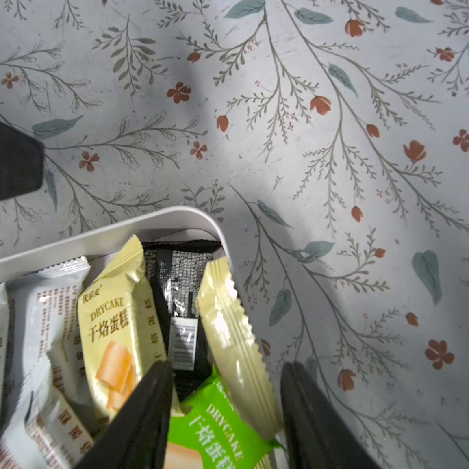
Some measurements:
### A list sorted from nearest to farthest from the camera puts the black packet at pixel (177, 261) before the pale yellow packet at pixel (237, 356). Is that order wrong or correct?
wrong

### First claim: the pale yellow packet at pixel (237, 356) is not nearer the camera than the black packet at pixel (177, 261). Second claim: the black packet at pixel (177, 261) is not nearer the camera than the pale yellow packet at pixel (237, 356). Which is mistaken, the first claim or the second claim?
the first claim

